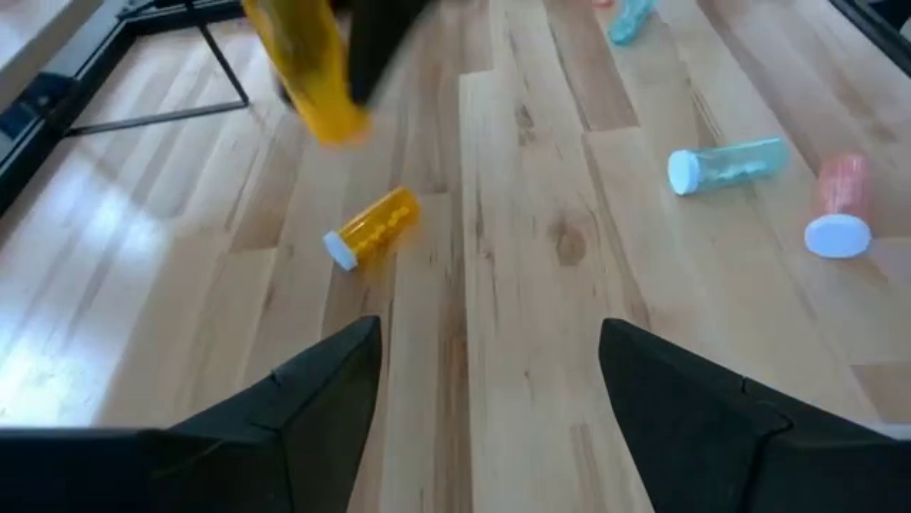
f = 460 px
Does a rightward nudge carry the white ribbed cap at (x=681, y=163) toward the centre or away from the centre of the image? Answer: away from the centre
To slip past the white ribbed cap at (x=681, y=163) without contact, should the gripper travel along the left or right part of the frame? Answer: left
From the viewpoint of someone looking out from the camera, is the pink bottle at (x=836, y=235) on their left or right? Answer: right
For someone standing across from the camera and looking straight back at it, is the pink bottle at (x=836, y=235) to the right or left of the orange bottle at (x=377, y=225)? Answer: left
